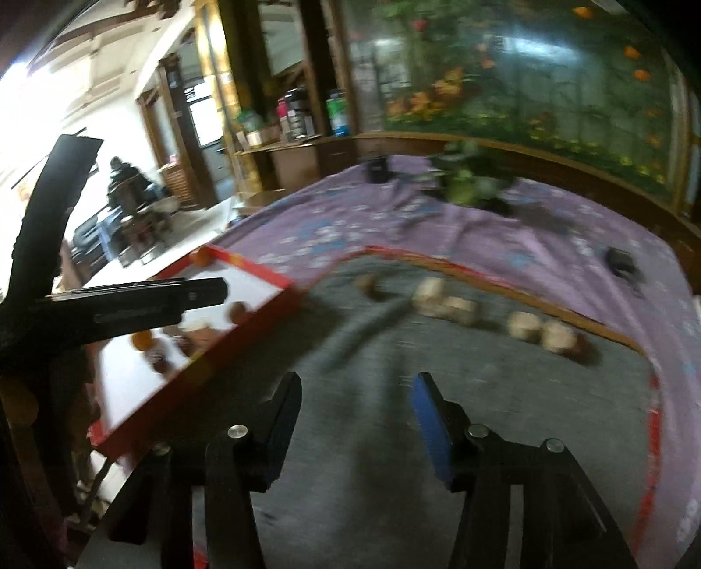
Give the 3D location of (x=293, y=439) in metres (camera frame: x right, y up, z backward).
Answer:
(-0.043, -0.093, -0.176)

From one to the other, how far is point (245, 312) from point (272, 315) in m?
0.029

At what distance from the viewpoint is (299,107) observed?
145.6 centimetres

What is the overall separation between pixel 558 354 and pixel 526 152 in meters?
1.160

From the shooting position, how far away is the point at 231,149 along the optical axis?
175.7cm

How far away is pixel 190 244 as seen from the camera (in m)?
2.386

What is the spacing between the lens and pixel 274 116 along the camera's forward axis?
5.472 feet

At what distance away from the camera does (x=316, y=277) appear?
30.9 cm

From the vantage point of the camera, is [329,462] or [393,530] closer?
[393,530]

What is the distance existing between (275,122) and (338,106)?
76.2 cm

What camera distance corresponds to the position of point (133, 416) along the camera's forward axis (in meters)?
0.155

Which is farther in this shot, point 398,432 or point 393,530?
point 398,432

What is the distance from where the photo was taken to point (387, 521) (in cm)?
12.8

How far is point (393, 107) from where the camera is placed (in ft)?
3.727

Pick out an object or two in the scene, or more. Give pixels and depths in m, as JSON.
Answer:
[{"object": "pale chunks", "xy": [431, 292], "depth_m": 0.233}, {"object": "grey mat", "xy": [372, 438], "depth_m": 0.170}]

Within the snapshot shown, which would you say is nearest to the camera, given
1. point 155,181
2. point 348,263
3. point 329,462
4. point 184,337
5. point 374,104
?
point 329,462

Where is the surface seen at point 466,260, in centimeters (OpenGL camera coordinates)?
(13.4, 6.1, -29.8)

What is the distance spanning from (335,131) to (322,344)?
157.3 cm
